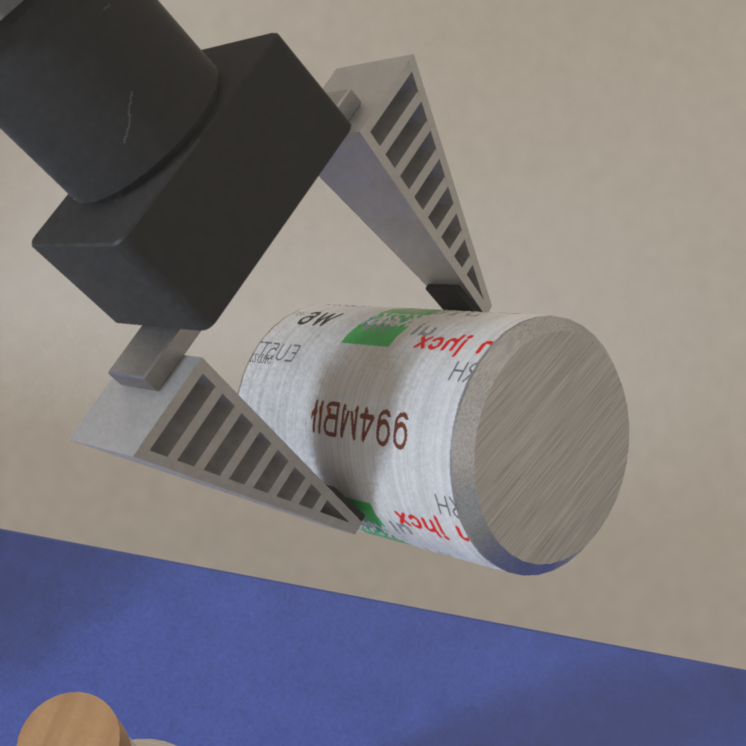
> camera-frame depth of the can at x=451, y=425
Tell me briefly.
The depth of the can at x=451, y=425 is 31.2 cm.
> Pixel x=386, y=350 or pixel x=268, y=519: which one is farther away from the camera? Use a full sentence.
Looking at pixel x=386, y=350 and pixel x=268, y=519, the one further back is pixel x=268, y=519.
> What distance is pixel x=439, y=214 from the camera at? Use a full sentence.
Relative to the camera, pixel x=439, y=214 sits at a depth of 35.9 cm.
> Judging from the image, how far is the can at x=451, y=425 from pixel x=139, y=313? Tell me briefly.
The can at x=451, y=425 and pixel x=139, y=313 are 8.7 cm apart.
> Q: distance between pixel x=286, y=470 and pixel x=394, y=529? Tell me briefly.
The Euclidean distance from pixel x=286, y=470 to pixel x=394, y=529 measures 4.2 cm.
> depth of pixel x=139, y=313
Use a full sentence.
From where the picture was taken, pixel x=139, y=313 is about 30.7 cm away.
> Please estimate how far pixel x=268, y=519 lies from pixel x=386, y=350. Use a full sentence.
Measured point to point, pixel x=268, y=519 and pixel x=386, y=350 are 132.8 cm apart.
